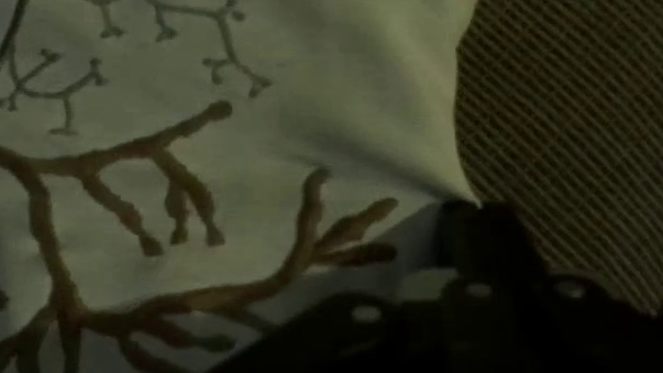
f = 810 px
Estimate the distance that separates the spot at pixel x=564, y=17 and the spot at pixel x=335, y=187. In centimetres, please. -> About 24.0 cm.
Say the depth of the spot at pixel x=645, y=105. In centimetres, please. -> About 36.8 cm.
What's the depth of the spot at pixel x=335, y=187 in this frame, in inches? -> About 6.8 in.
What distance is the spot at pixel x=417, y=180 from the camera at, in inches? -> About 6.6 in.
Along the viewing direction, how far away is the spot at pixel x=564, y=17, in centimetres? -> About 37.1 cm.
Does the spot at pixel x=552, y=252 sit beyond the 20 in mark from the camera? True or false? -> False.
